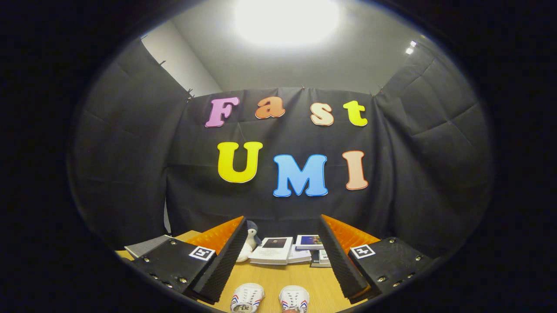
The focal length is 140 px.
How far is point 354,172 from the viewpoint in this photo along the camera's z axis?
897mm

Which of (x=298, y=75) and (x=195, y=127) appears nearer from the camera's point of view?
(x=195, y=127)

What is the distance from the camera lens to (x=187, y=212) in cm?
86.8

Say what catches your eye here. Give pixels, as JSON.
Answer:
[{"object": "light wooden table", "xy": [271, 278]}]

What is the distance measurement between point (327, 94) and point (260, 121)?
65.6cm

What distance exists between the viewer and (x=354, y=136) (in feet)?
3.190

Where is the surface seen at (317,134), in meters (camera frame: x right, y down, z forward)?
(0.252, -0.227, 1.004)

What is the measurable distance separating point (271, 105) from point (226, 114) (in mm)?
391

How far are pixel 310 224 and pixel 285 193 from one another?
295 mm

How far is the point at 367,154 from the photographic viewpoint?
91.8cm

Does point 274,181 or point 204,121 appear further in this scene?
point 204,121

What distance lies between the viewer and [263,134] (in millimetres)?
1034

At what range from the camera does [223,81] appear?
2.357 metres

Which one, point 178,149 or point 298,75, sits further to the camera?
point 298,75

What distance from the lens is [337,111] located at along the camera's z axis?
1.045 m

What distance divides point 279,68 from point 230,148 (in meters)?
2.085

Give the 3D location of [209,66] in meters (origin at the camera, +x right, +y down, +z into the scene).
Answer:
(-1.386, -2.093, 1.838)

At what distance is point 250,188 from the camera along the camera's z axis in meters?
0.930
